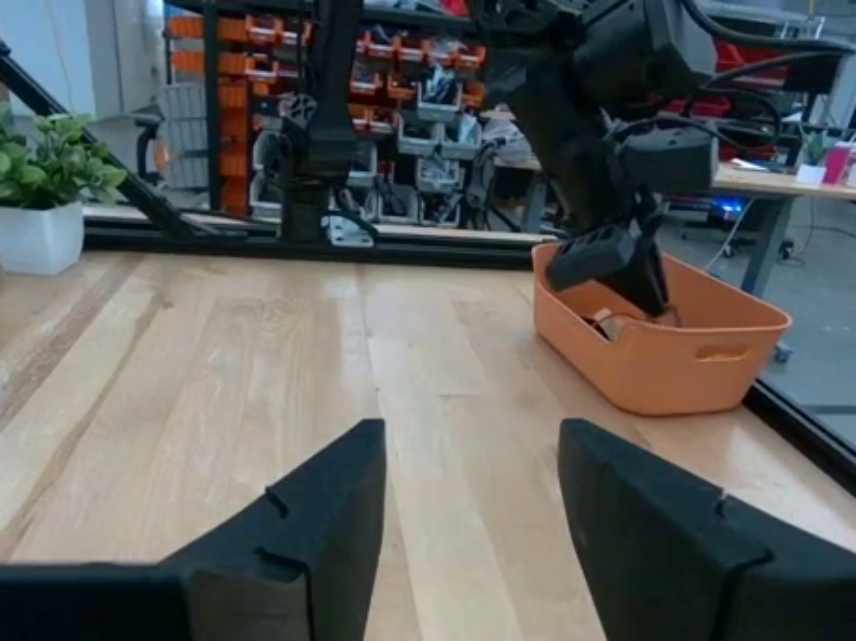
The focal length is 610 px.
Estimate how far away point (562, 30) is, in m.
0.398
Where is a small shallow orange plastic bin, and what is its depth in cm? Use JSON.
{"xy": [672, 369], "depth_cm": 42.9}
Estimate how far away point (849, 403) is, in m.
2.408
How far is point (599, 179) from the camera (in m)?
0.424
